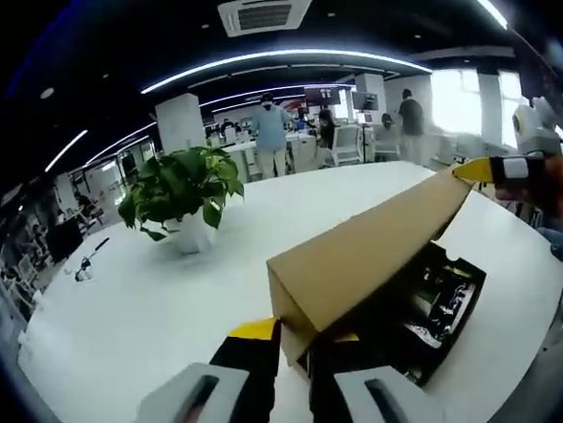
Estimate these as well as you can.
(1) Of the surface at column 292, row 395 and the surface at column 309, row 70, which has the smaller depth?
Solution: surface at column 292, row 395
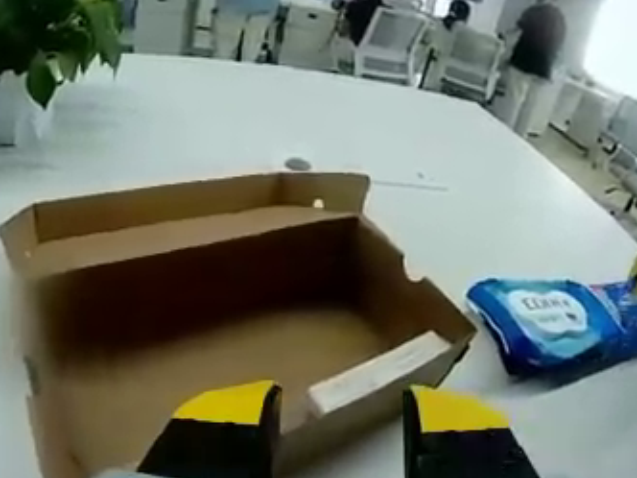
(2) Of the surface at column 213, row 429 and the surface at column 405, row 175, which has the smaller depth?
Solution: surface at column 213, row 429
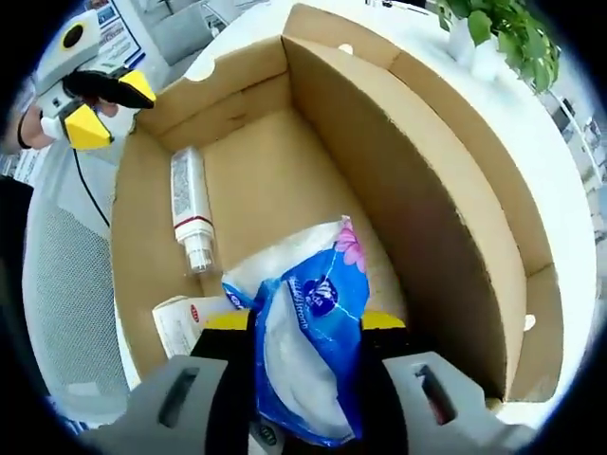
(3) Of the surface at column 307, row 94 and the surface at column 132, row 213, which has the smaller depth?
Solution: surface at column 132, row 213
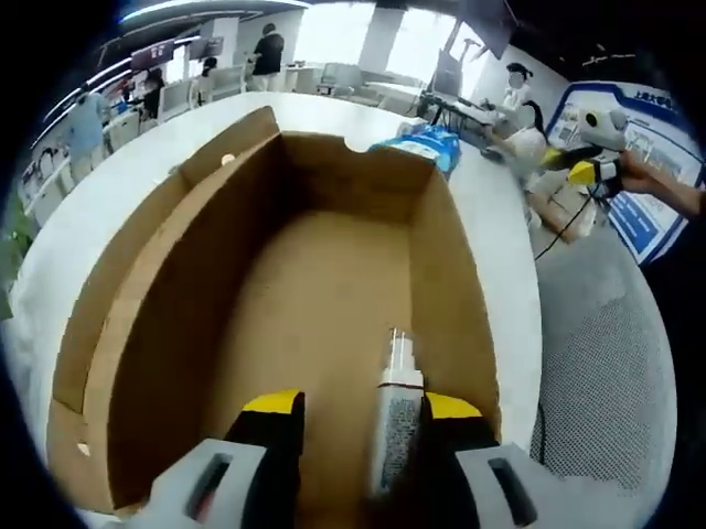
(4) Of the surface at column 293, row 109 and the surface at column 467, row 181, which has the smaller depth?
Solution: surface at column 467, row 181
